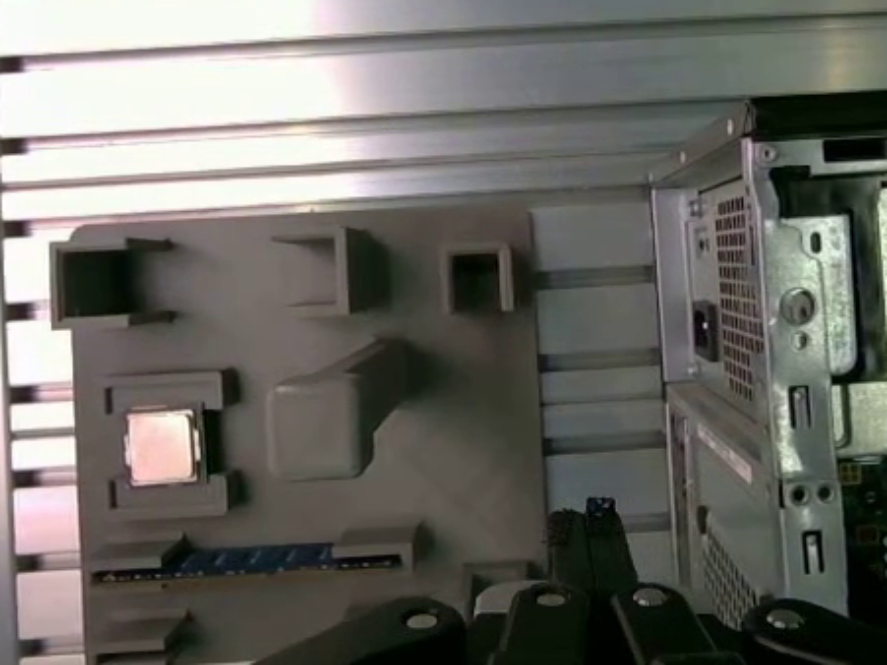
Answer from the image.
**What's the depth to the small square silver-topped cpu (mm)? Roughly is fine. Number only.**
351

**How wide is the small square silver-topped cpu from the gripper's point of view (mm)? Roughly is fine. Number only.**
34

